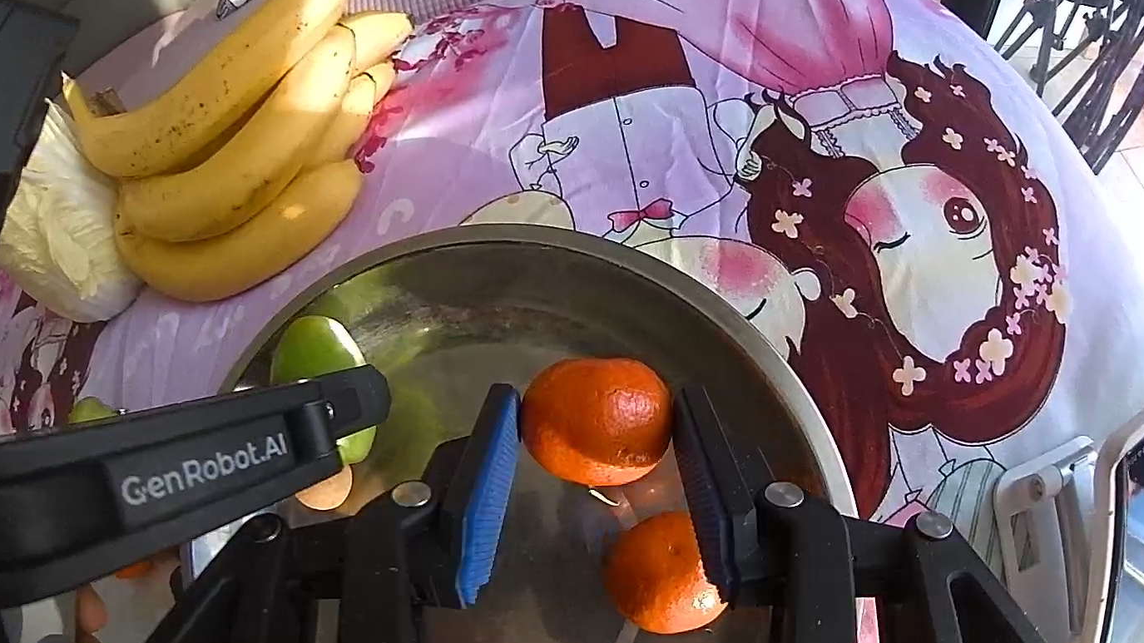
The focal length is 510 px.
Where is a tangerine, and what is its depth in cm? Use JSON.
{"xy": [597, 422], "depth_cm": 10.8}
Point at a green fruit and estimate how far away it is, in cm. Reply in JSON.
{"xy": [315, 347], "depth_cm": 14.9}
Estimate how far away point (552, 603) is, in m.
0.14
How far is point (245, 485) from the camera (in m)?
0.06
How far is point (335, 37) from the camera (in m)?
0.22
